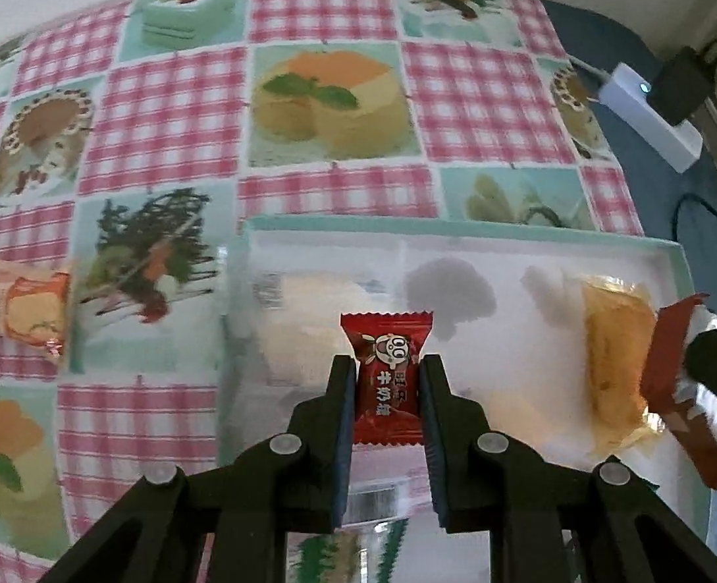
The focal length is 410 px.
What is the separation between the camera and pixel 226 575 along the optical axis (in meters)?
0.047

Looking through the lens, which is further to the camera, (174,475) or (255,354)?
(255,354)

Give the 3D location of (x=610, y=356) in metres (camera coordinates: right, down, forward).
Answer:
(0.139, 0.038, 0.192)

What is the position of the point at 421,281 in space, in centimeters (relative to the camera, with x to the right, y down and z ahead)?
(3.5, -0.5, 22.0)

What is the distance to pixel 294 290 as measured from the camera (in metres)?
0.167

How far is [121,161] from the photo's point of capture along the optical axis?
23.2 centimetres

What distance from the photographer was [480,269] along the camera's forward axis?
0.737 ft

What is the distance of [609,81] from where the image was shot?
0.275 metres

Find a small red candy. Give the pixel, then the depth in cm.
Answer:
(388,379), 11.2 cm

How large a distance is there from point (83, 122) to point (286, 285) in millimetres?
233

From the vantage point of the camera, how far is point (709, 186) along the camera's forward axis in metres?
0.278

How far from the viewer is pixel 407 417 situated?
10.9cm

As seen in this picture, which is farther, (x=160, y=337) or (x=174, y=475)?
(x=160, y=337)

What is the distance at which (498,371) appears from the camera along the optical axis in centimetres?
21.0

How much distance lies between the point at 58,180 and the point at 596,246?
37.0 cm

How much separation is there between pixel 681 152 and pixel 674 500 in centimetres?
29.2

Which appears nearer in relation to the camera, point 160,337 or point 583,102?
point 160,337

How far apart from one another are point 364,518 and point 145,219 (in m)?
0.205

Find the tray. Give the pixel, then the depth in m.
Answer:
[674, 251], 0.219 m
